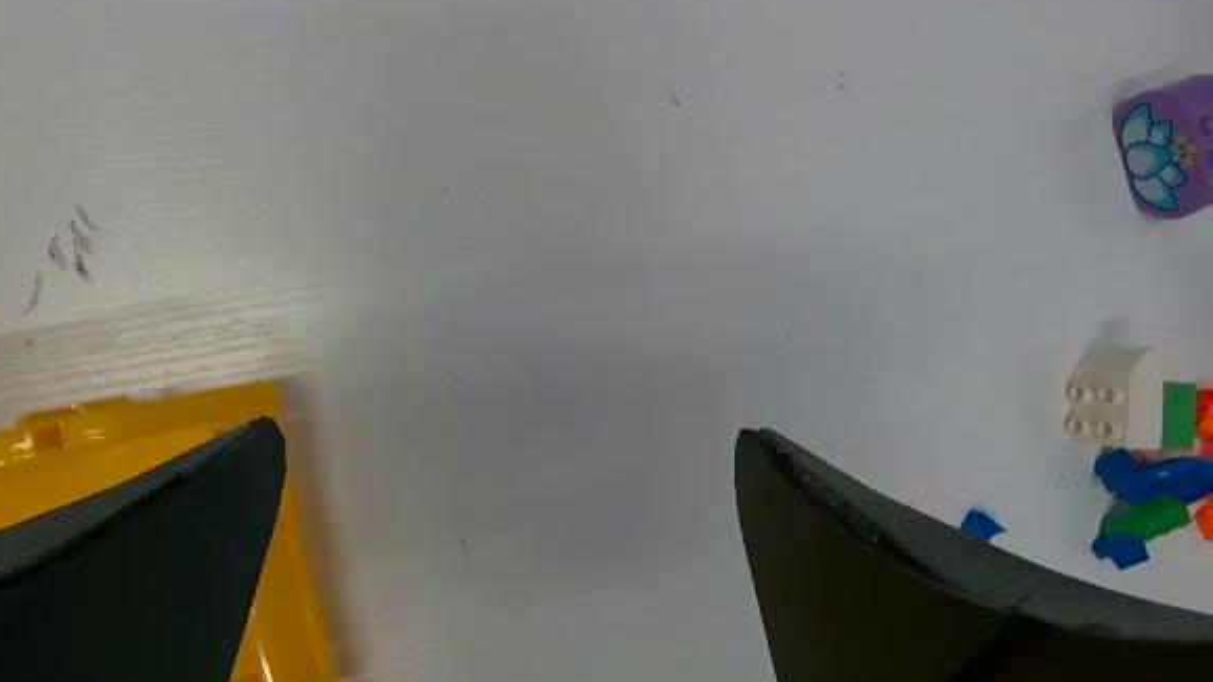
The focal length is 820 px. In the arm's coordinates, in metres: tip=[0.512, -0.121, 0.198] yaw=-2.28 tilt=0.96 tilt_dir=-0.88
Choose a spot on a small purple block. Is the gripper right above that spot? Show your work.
Small purple block: at (1163, 126)
Spot straight below the gripper: (420, 411)
Gap right in the image ≈ 0.346 m
Gap up in the image ≈ 0.139 m
Image right, in the arm's axes = (cos(yaw), sin(yaw)) = (cos(-2.28), sin(-2.28)) = (-0.651, -0.759)
Image up, in the arm's axes = (-sin(yaw), cos(yaw)) = (0.759, -0.651)
Move = gap right × image right + gap up × image up = 0.346 × (-0.651, -0.759) + 0.139 × (0.759, -0.651) = (-0.120, -0.353) m
Target = tip + move = (0.512, -0.121) + (-0.120, -0.353) = (0.392, -0.474) m
Length of the move = √((-0.120)² + (-0.353)²) = 0.373 m
Lined up (within 0.02 m)? 0.373 ≥ 0.02, so no
